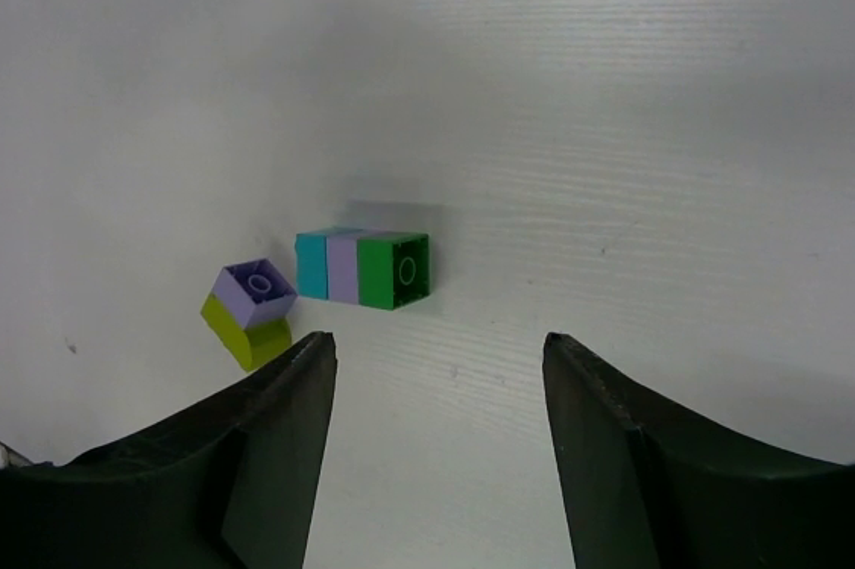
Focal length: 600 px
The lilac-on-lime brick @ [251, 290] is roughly 3.6 centimetres across.
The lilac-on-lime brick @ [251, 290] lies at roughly 32.7 centimetres from the camera.
